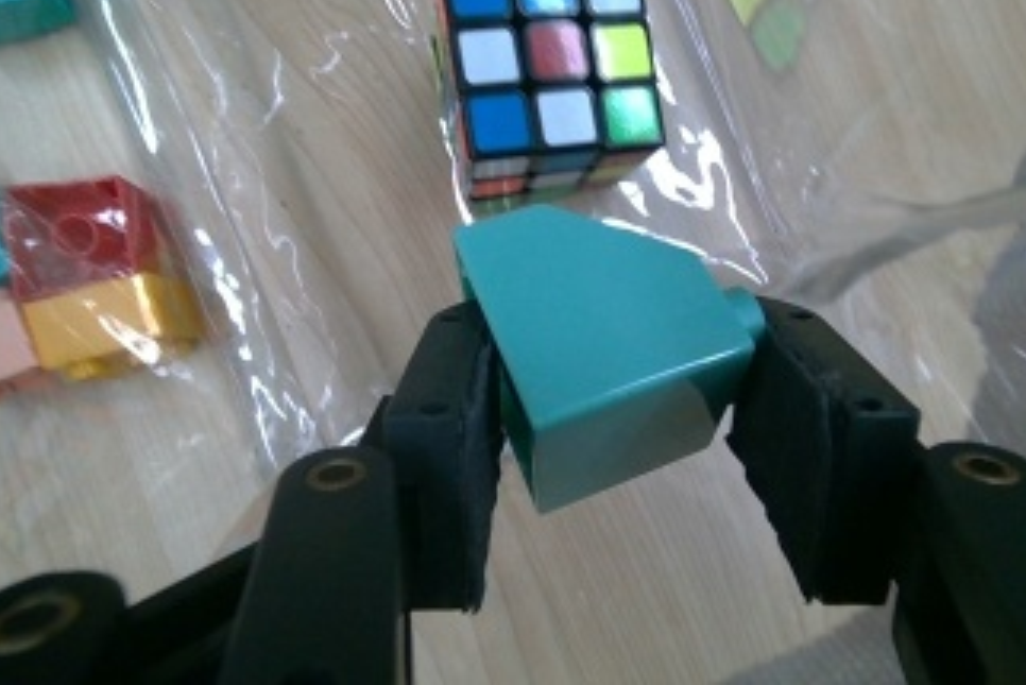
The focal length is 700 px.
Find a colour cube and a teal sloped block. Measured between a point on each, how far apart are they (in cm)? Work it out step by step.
Colour cube: pixel (552, 71), depth ≈ 18.7 cm
Teal sloped block: pixel (606, 358), depth ≈ 8.7 cm
Difference across the image ≈ 7.0 cm
Depth difference = 18.7 - 8.7 = 10.0 cm
Distance = sqrt(difference across the image^2 + depth difference^2) = sqrt(7.0^2 + 10.0^2) = 12.2 cm
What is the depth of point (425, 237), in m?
0.235
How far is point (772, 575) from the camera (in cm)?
24.9
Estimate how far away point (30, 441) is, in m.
0.210
